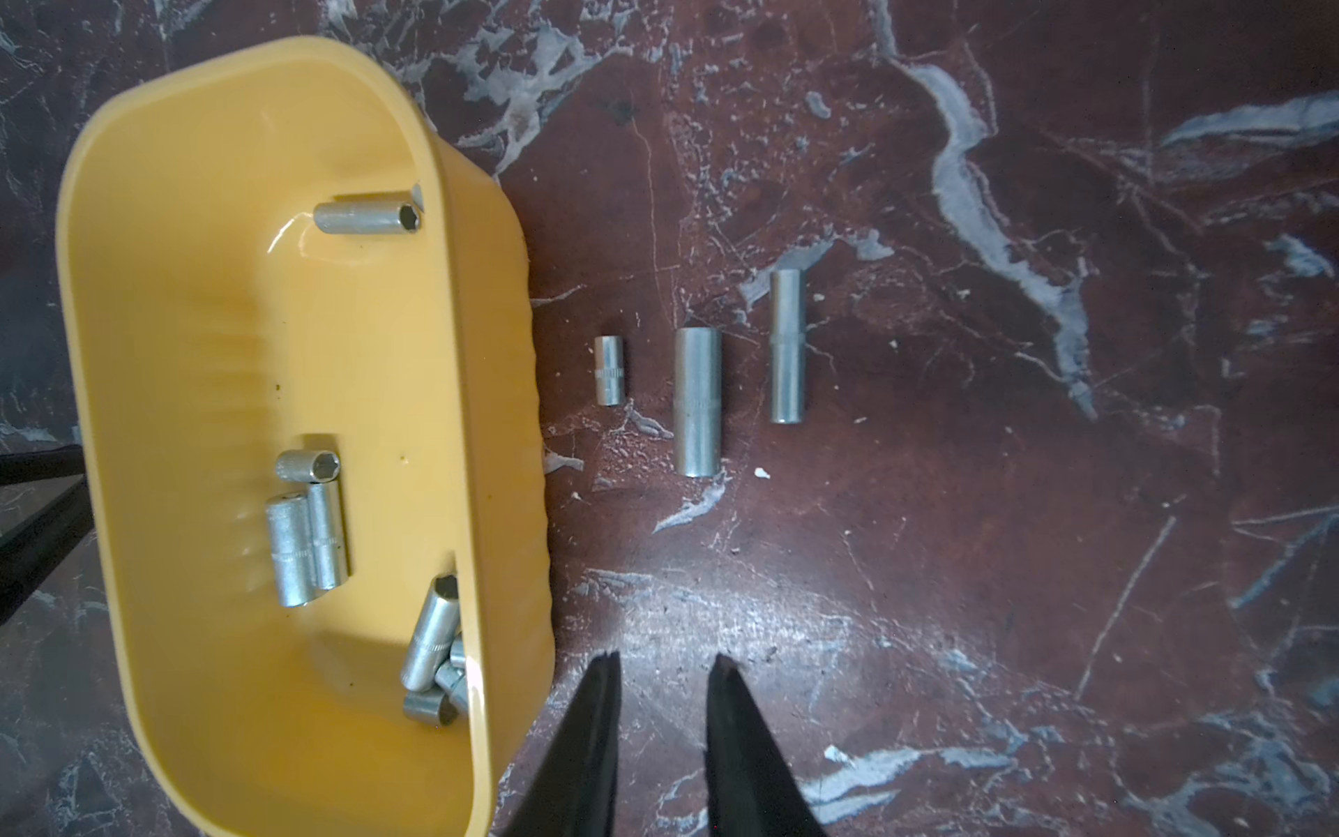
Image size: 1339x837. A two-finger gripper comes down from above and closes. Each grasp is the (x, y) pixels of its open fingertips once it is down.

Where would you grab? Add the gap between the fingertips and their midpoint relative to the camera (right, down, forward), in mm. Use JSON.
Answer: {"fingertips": [[649, 400], [752, 402]], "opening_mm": 38, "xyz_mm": [15, -4, 172]}

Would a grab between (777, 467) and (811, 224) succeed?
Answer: Yes

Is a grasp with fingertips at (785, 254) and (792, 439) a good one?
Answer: Yes

